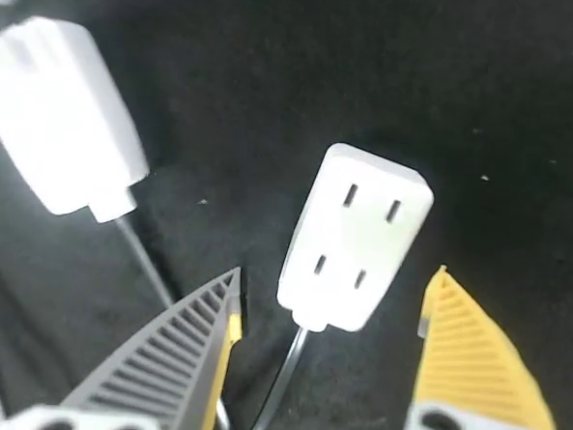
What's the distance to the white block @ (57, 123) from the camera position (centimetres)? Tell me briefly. Close to 11.8 centimeters.
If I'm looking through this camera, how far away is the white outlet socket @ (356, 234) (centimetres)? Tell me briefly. Maybe 12.2 centimeters.
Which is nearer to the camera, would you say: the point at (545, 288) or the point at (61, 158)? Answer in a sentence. The point at (61, 158) is nearer.
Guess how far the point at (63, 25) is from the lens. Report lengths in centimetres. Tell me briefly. 11.7 centimeters from the camera.
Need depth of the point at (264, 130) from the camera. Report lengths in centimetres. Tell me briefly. 13.7 centimeters or so.
